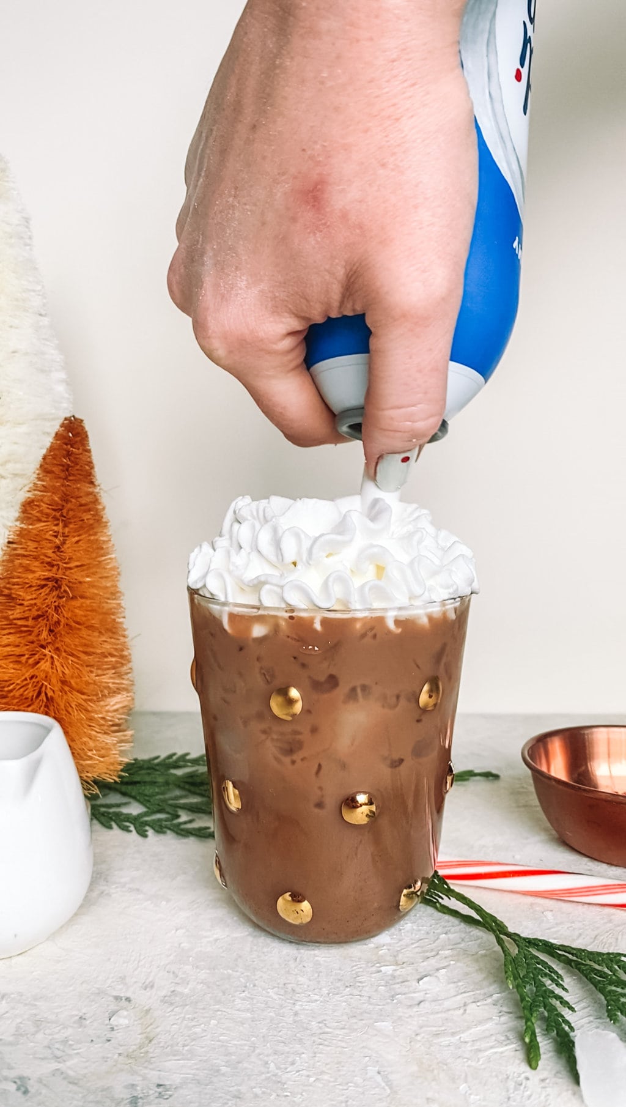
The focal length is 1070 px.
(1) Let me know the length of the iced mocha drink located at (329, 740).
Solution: about 0.117 m
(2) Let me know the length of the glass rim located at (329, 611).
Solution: about 0.078 m
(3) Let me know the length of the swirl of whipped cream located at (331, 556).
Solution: about 0.080 m
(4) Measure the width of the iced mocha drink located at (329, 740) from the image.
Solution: about 0.070 m
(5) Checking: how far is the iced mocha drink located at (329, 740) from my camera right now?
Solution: about 0.300 m
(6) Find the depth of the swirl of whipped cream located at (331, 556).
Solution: about 0.301 m
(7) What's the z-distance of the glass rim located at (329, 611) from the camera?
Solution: about 0.290 m
